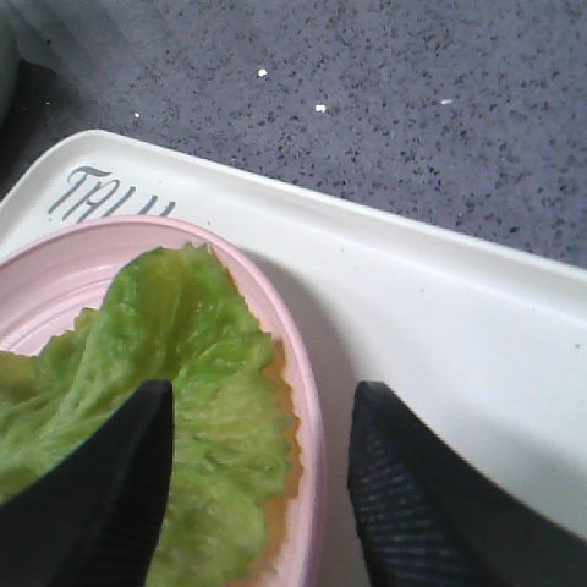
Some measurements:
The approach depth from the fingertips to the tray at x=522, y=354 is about 3.4 cm.
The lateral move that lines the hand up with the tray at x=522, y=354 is 6.5 cm right.
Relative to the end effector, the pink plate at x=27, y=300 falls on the left.
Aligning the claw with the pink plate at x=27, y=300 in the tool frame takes 9.7 cm left and 2.8 cm down.
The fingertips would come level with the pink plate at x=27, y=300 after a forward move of 13.1 cm.
